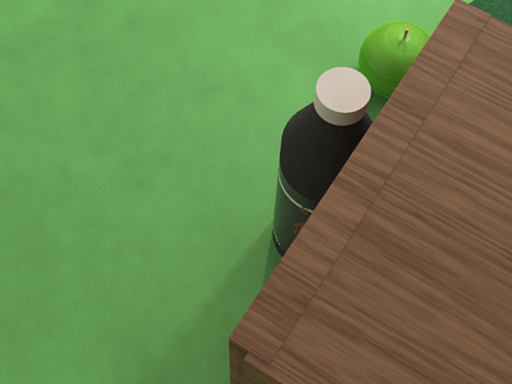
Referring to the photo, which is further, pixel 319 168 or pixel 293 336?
pixel 319 168

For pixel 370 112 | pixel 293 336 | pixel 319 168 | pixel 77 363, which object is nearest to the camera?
pixel 293 336

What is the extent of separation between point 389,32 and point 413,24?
0.024 metres

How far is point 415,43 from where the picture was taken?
0.604 metres

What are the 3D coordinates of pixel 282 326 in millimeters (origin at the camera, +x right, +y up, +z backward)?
(10, -50, -287)

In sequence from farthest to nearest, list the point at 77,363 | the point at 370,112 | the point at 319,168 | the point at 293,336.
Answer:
the point at 370,112 → the point at 77,363 → the point at 319,168 → the point at 293,336

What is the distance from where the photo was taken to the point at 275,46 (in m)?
0.672

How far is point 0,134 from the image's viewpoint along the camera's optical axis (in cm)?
62.5

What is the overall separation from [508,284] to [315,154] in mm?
171

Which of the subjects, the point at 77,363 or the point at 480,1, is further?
the point at 480,1

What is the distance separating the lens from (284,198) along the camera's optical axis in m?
0.503

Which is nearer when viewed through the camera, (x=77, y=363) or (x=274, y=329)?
(x=274, y=329)

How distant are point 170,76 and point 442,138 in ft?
1.213

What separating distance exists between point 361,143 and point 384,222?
37 mm

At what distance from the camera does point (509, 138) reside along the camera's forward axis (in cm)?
32.7

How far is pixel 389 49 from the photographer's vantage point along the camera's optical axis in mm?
603

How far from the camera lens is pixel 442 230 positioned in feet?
1.006

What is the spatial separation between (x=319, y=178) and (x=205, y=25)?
279 millimetres

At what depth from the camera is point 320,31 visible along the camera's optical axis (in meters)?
0.680

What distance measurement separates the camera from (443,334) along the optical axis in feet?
0.942

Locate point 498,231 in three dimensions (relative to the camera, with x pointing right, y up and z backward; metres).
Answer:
(0.097, -0.016, -0.307)

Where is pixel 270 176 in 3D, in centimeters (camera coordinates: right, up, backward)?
(1.2, 1.2, -61.3)
